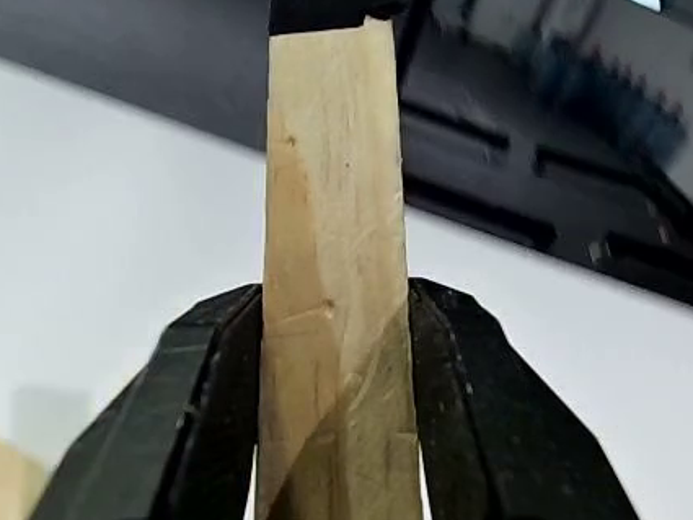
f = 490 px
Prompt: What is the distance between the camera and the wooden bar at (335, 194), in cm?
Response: 10cm

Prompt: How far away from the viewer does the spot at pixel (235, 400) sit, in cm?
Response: 8cm

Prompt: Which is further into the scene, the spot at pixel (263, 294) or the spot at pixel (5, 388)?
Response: the spot at pixel (5, 388)

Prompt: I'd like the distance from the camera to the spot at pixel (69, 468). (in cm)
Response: 6cm

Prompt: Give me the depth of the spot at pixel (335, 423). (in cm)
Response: 9cm

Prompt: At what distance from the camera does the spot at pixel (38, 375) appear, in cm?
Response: 21cm

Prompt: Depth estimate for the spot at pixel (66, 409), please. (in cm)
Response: 20cm

